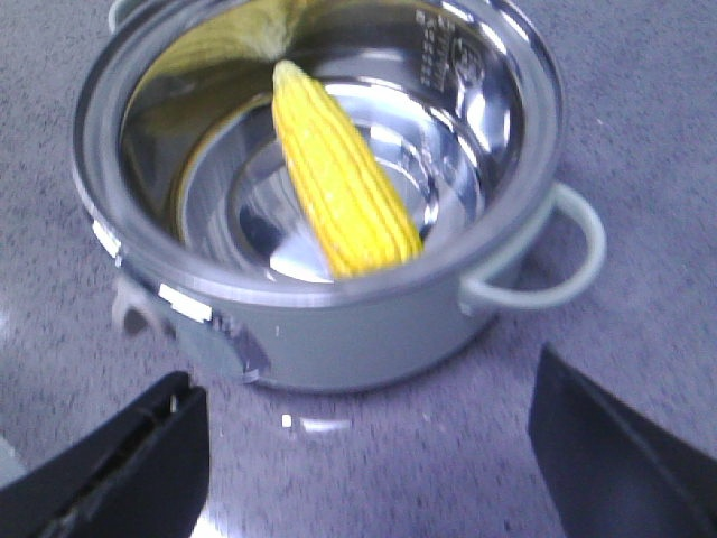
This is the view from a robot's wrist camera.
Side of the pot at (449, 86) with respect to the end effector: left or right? Right
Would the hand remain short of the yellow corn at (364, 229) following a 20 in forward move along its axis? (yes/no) No
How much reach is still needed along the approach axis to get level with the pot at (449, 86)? Approx. 258 mm
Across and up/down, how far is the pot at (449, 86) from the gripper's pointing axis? Right: 53 mm and up: 49 mm
